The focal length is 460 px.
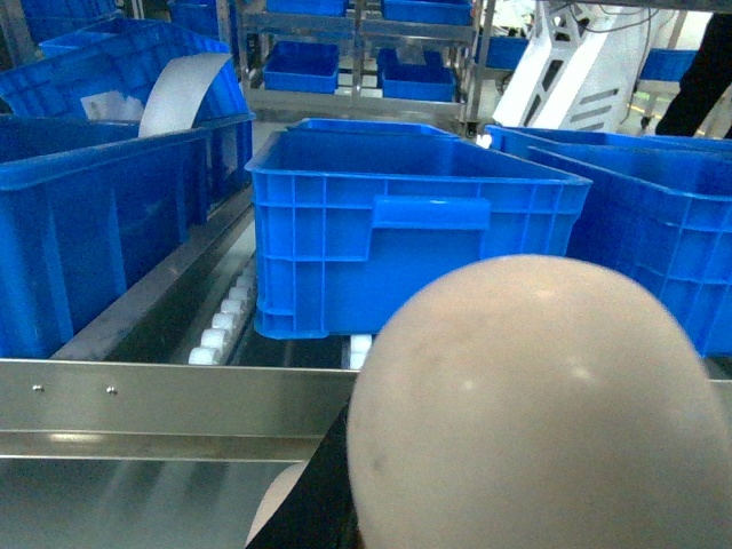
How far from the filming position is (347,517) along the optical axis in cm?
6.8

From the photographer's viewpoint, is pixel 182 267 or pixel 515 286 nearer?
pixel 515 286

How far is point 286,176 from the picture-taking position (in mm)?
376

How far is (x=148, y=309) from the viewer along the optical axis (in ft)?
1.478

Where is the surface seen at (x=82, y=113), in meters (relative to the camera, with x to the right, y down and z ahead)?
(-0.502, -0.291, 0.778)

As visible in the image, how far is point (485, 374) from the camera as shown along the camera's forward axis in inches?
2.59

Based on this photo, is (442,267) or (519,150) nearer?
(442,267)

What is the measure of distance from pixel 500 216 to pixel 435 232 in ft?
0.205

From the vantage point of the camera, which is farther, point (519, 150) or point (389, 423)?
point (519, 150)

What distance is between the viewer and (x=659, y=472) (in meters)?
0.060

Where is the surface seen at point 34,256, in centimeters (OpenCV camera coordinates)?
(-26.7, -2.1, 35.5)

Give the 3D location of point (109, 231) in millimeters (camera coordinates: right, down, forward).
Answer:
(-258, -51, 439)

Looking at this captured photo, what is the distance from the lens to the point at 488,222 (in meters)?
0.404

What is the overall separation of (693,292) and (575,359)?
17.89 inches

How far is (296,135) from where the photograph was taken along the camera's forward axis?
2.546ft

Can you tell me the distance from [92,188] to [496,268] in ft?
1.419

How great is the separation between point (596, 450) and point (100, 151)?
0.465m

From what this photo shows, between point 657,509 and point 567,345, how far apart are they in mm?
23

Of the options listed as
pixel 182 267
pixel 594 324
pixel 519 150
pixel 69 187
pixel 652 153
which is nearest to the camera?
pixel 594 324

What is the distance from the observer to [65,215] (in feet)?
1.249

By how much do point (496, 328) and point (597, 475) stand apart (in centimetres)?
2.3

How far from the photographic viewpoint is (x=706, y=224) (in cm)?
40.4

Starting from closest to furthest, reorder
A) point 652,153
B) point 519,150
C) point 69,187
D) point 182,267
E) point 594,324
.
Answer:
point 594,324 < point 69,187 < point 182,267 < point 652,153 < point 519,150
